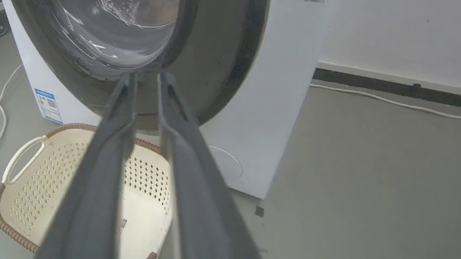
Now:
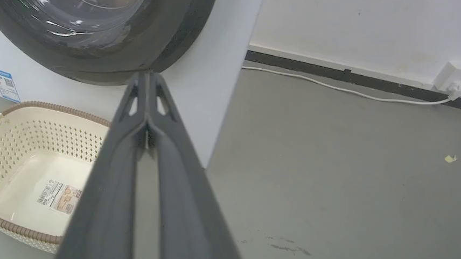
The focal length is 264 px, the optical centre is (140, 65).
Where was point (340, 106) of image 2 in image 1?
[411, 125]
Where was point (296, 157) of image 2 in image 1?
[366, 186]
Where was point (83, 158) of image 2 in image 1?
[127, 183]
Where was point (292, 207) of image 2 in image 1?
[367, 246]
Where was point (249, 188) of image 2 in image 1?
[313, 223]
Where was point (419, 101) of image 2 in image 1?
out of view
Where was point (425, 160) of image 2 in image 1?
out of view
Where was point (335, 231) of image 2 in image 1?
out of view
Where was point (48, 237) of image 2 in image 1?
out of view
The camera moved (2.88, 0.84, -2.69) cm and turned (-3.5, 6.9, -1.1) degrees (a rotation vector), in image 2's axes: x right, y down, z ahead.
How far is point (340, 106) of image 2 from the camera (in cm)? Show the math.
Match in image 1: (411, 125)
Lens distortion: too large to triangulate
Depth by eye ≈ 82.8 cm
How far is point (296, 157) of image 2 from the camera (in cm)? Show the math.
Match in image 1: (366, 186)
Lens distortion: too large to triangulate
Depth by eye ≈ 67.3 cm
